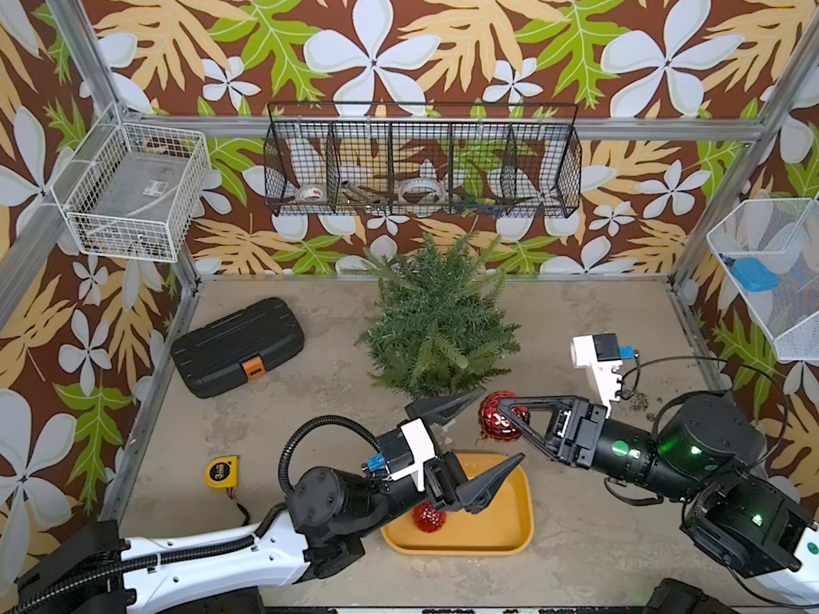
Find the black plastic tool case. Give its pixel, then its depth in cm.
(223, 353), 102.4 cm
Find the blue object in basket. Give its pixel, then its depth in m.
(755, 275), 0.870 m
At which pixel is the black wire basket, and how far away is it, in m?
(332, 157), 0.981 m
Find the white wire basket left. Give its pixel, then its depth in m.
(129, 192), 0.872 m
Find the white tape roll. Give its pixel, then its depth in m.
(422, 187), 1.005 m
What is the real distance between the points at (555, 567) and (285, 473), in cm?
53.7
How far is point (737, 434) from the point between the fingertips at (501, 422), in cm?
21.0
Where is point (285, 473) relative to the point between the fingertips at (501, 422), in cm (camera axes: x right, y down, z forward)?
-22.1, 4.5, -3.0
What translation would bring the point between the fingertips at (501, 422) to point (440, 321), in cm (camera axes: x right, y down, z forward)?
-4.9, -11.0, 24.4
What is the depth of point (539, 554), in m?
0.838
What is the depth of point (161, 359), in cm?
113.0
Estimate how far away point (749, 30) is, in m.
0.835
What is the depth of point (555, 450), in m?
0.494
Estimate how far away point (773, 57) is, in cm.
87.3
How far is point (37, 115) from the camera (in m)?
0.745
